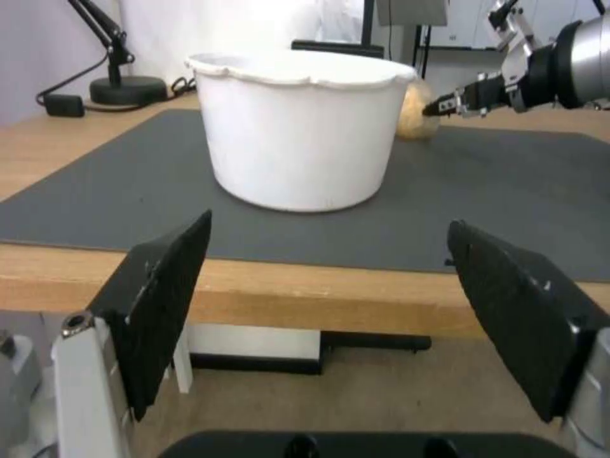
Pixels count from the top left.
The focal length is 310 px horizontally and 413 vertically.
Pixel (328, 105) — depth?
9.7in.

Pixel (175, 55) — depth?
31.0in.

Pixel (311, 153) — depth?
10.5in.

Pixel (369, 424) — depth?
39.7in.

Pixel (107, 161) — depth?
14.7in.

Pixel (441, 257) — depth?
10.2in.

